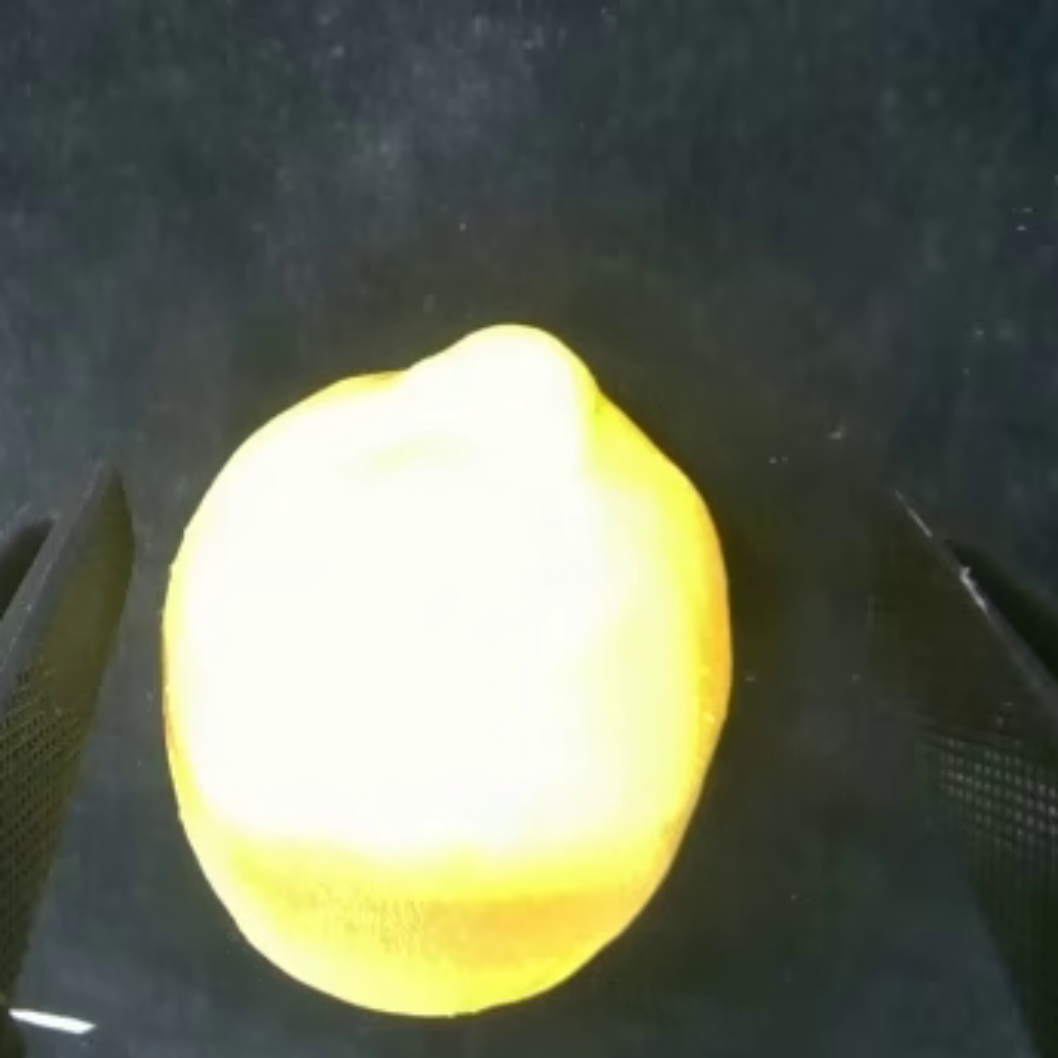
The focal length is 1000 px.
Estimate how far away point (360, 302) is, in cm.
13.0
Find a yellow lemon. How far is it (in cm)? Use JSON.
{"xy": [446, 602], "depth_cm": 9.2}
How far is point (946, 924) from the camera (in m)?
0.161
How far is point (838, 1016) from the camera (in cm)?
17.1
